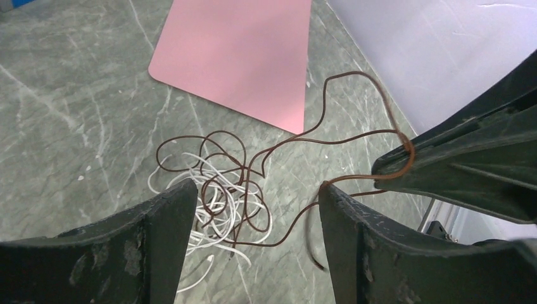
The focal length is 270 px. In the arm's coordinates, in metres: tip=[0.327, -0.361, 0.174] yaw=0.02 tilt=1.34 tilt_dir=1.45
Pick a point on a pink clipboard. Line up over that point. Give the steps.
Pink clipboard: pixel (230, 56)
Where the gripper would land: (181, 225)
Offset right in the picture ≈ 0.034 m
Offset up in the picture ≈ 0.228 m
Picture right, in the arm's axes = (cos(yaw), sin(yaw)) = (cos(0.02), sin(0.02)) = (1.000, 0.020)
Picture up, in the arm's axes = (-sin(yaw), cos(yaw)) = (-0.020, 1.000)
Move = offset right × picture right + offset up × picture up = 0.034 × (1.000, 0.020) + 0.228 × (-0.020, 1.000) = (0.029, 0.229) m
Target = tip + move = (0.327, -0.361) + (0.029, 0.229) = (0.356, -0.132) m
Distance to move = √(0.029² + 0.229²) = 0.231 m
Already lined up (within 0.02 m)? 0.231 ≥ 0.02, so no
